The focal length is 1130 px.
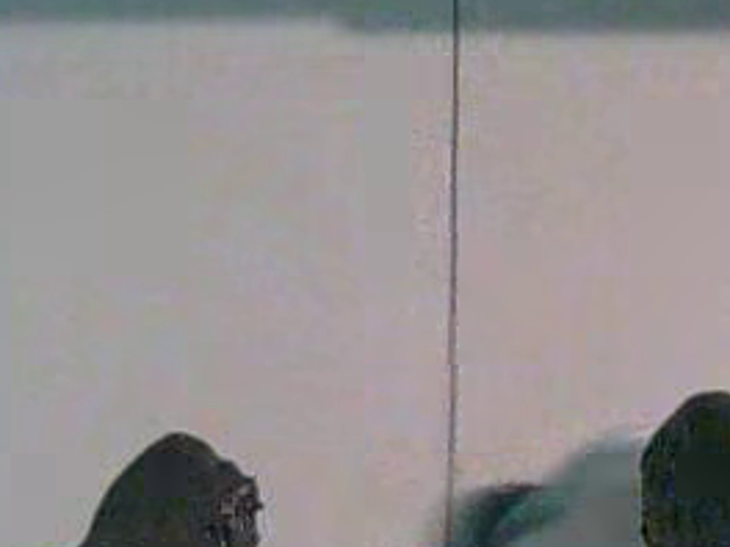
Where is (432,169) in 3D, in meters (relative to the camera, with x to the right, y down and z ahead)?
(0.038, -0.056, 0.644)

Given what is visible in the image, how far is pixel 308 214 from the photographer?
2.123 ft

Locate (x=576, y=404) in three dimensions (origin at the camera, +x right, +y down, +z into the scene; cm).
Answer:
(11.7, 7.4, 61.9)

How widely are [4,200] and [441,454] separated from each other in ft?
0.962

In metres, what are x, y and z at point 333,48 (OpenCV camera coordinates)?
(-0.018, -0.126, 0.658)

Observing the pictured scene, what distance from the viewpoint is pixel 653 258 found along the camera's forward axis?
2.057 feet

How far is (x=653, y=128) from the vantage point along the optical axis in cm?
63.7

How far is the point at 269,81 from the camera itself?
0.658 m

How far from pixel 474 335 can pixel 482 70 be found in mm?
150

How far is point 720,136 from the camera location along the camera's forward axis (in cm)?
63.4

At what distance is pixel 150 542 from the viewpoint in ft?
0.273

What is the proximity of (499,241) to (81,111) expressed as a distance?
9.94 inches

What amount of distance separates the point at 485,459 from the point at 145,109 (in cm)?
28.0

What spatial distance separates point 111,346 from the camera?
64.7cm

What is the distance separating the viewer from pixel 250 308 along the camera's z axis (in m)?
0.643

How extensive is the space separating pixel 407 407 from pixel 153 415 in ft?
0.472

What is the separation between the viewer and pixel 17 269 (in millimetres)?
658

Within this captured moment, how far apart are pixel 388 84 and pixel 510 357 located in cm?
17.0
